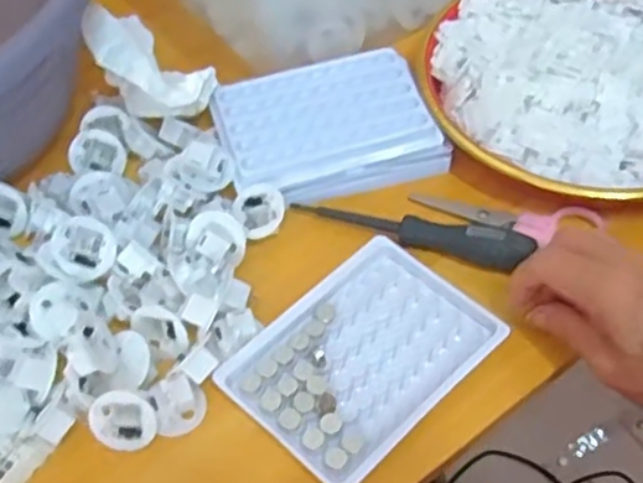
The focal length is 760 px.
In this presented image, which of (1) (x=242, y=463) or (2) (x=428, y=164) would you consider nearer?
(1) (x=242, y=463)

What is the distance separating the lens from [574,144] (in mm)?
481

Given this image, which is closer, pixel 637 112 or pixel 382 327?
pixel 382 327

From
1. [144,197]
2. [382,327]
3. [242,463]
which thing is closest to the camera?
[242,463]

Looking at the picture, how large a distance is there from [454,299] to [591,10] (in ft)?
0.871

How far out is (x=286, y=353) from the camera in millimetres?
402

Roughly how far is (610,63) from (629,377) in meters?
0.246

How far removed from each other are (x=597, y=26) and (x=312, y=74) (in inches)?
7.97

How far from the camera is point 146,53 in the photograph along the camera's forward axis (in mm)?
485

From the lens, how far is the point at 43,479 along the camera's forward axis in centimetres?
37.0

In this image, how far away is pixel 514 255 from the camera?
42.6 centimetres

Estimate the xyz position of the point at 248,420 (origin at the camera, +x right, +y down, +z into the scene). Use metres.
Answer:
(-0.037, 0.092, 0.384)

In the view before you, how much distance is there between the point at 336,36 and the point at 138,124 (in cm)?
15.1

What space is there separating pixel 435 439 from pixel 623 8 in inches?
13.80

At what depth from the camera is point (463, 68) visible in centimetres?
52.0

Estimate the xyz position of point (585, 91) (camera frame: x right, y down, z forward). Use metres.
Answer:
(0.170, -0.094, 0.503)

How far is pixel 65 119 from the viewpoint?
528mm

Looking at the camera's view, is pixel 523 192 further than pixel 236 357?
Yes

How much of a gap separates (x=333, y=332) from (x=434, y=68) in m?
0.208

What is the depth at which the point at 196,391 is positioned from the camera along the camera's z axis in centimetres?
38.7

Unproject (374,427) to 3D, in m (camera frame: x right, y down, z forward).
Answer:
(0.027, 0.094, 0.373)

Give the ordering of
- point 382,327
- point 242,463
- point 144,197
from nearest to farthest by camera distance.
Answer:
point 242,463 → point 382,327 → point 144,197

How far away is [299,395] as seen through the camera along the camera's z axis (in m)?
0.385
